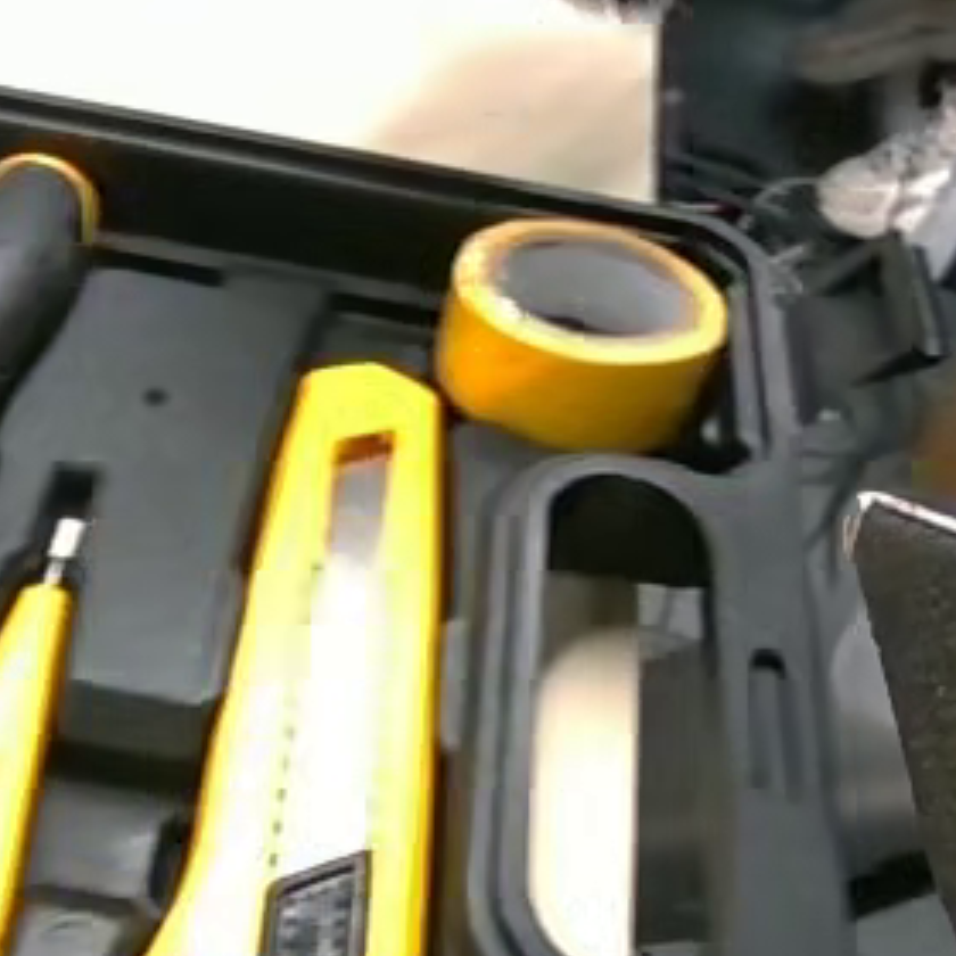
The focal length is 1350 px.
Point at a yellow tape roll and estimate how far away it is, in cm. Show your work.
Position in the image: (578, 332)
Endpoints: (449, 305), (711, 368)
Apparent span = √((711 − 449)² + (368 − 305)²) = 269 px
Actual span ≈ 4.3 cm
Depth = focal length × actual span ÷ apparent span = 1350 × 4.3 ÷ 269 = 21.6 cm
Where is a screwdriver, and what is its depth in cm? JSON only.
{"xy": [5, 274], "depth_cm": 22.3}
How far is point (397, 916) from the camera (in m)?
0.16
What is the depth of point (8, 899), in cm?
16.5
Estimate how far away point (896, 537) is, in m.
0.10
